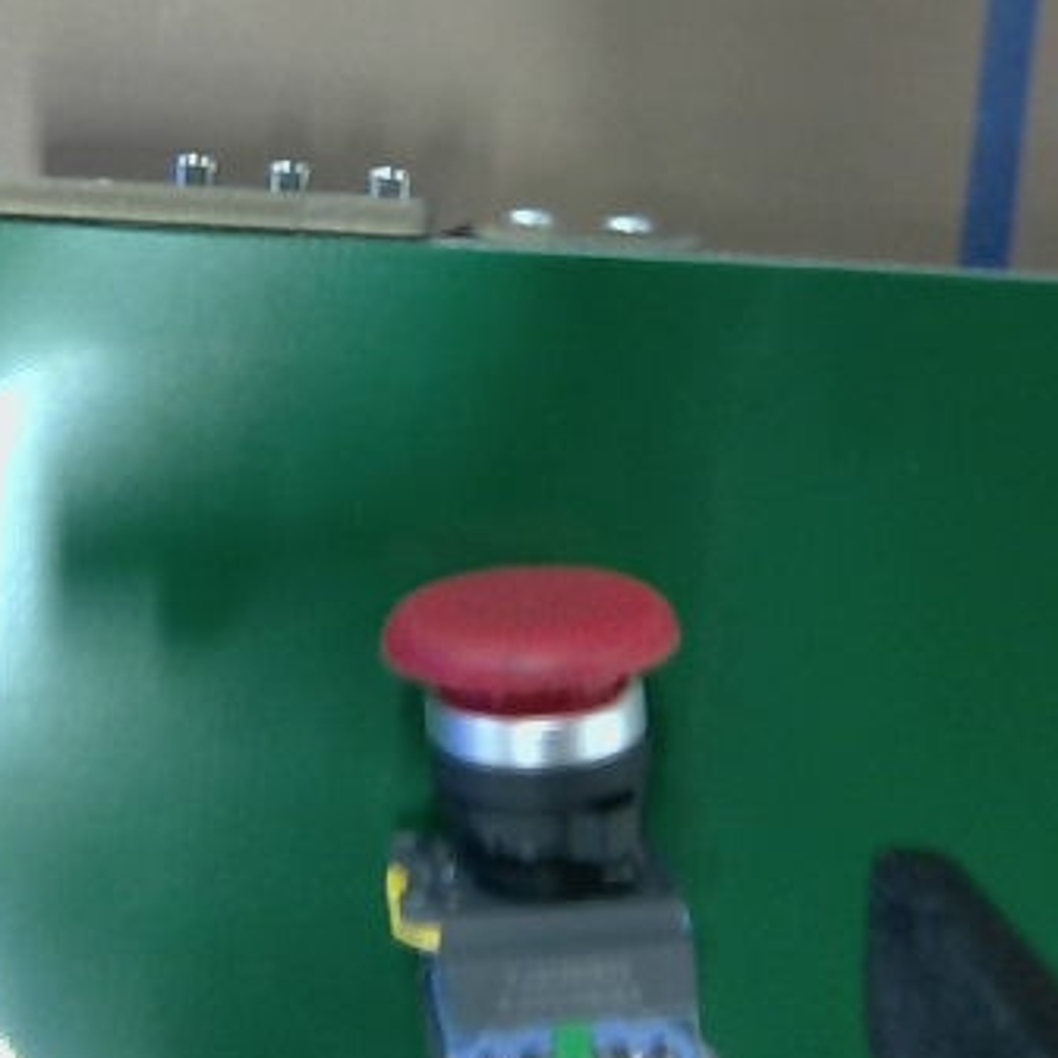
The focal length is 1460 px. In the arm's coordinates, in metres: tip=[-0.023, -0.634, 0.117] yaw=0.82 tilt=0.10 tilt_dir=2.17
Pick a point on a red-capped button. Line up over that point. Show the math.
Red-capped button: pixel (521, 640)
Going straight down, the gripper lands at: (401, 736)
Error right in the picture ≈ 0.017 m
Error up in the picture ≈ 0.015 m
Picture right, in the arm's axes = (cos(yaw), sin(yaw)) = (cos(0.82), sin(0.82)) = (0.682, 0.731)
Picture up, in the arm's axes = (-sin(yaw), cos(yaw)) = (-0.731, 0.682)
Move = error right × picture right + error up × picture up = 0.017 × (0.682, 0.731) + 0.015 × (-0.731, 0.682) = (0.001, 0.023) m
New position = tip + move = (-0.023, -0.634) + (0.001, 0.023) = (-0.022, -0.611) m
Distance to move = √(0.001² + 0.023²) = 0.023 m
Already lined up (within 0.02 m)? 0.023 ≥ 0.02, so no
